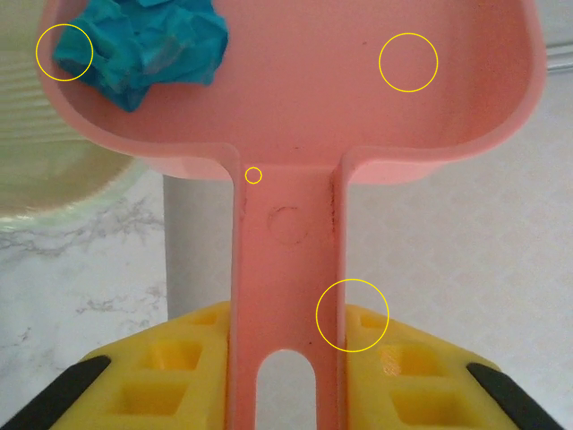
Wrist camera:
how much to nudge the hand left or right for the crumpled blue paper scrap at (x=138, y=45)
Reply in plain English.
0.047 metres to the left, more or less.
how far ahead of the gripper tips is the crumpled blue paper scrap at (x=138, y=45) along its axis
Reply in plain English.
Looks like 0.049 metres.
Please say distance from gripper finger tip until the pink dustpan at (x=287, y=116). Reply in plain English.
Something like 0.067 metres.
